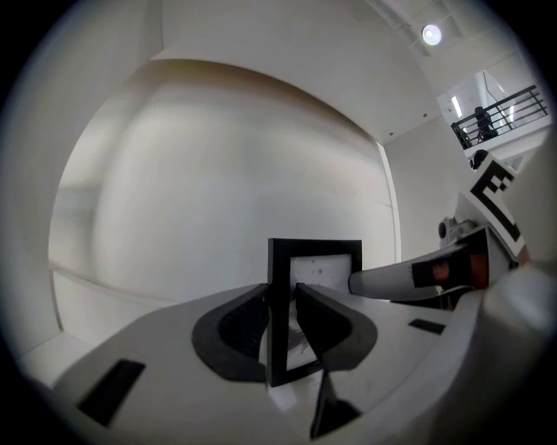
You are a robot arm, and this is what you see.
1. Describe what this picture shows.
A fisheye view from a gripper shows its dark fingers at a black rectangular frame above a white surface, with pale walls behind and a robot arm and a black-and-white marker on the right.
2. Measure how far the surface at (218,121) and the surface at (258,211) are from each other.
Roughly 19.5 cm.
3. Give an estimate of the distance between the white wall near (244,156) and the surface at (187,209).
Roughly 12.4 cm.
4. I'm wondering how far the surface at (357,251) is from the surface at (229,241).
Roughly 16.4 cm.
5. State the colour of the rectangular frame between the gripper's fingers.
Black
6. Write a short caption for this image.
A robotic gripper at work on a rectangular frame in a bright, white-walled space.
